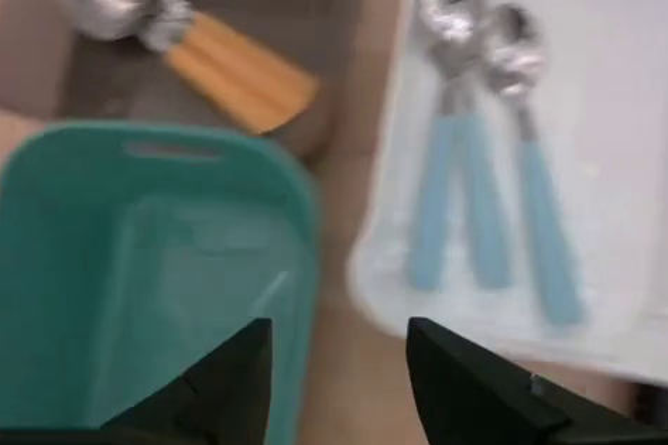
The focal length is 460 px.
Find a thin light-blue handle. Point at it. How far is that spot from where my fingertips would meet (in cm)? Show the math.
Where the fingertips would meet: pixel (339, 335), depth ~ 10.9 cm
Thin light-blue handle: pixel (428, 226), depth ~ 23.1 cm
Ahead = object depth - fingertip depth = 23.1 - 10.9 = 12.2 cm
Right of the fingertips ~ 5.7 cm
Down from the fingertips ~ -3.4 cm
Distance = sqrt(ahead**2 + right**2 + down**2) = sqrt(12.2**2 + 5.7**2 + (-3.4)**2) = 13.9 cm
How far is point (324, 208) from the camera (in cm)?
24.9
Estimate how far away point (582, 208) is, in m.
0.217
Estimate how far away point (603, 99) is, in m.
0.219
